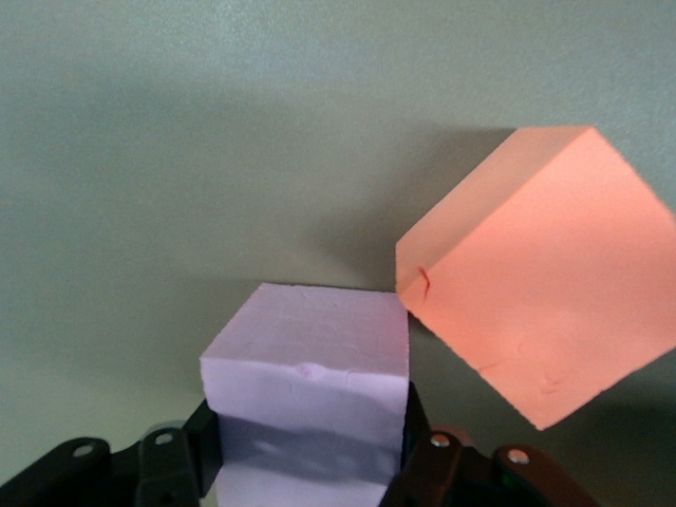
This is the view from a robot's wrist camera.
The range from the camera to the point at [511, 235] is 10.1 cm.
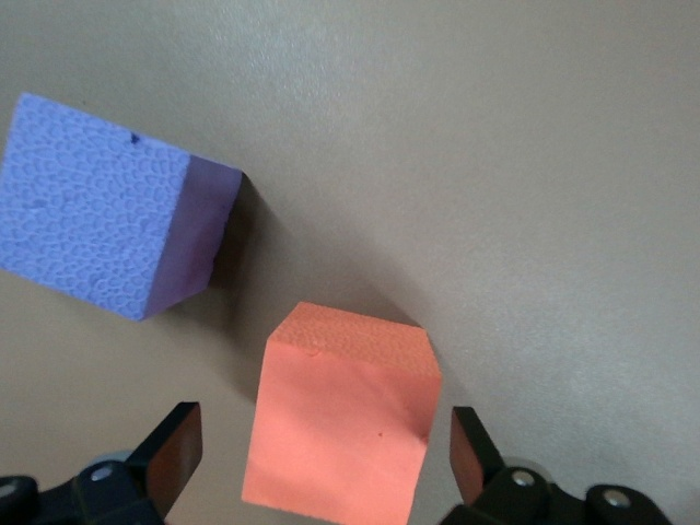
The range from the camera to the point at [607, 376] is 19.5 cm.
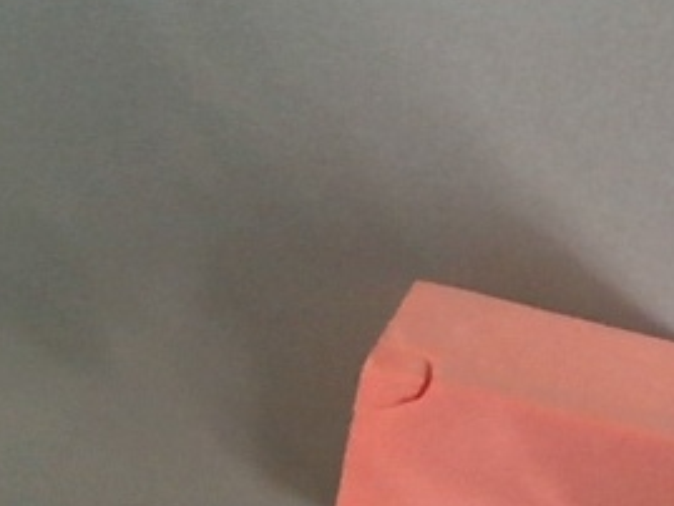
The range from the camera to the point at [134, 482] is 22.9 cm.
